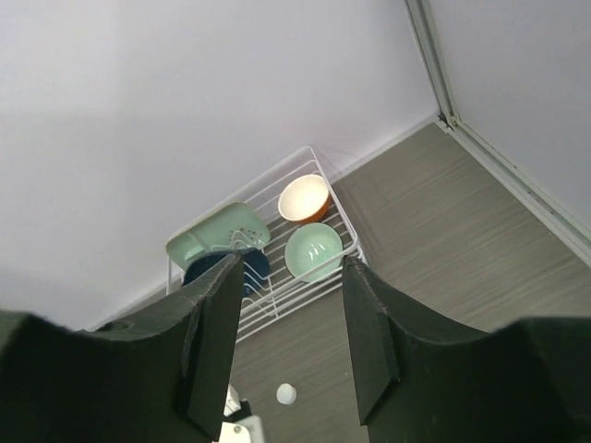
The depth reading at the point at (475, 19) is 497 mm.
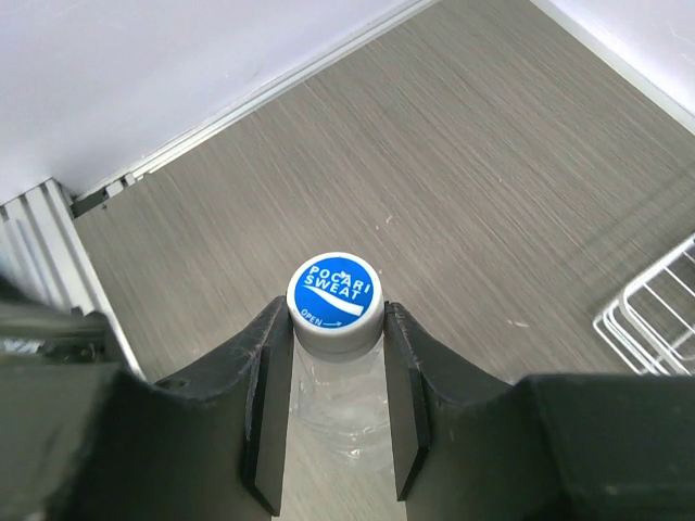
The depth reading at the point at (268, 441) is 94 mm.
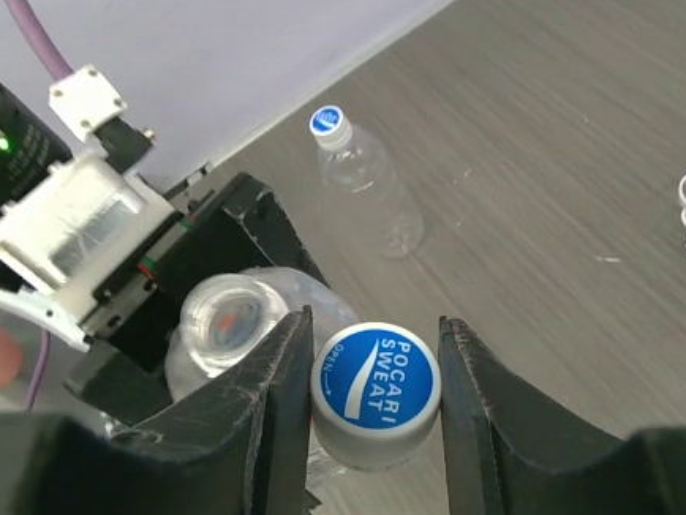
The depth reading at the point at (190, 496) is 54 mm.
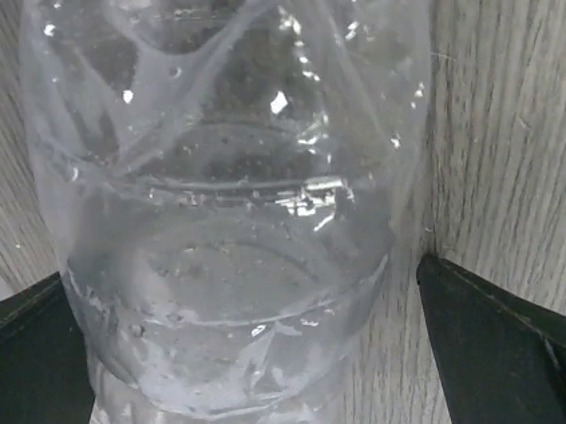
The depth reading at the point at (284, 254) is 106 mm.
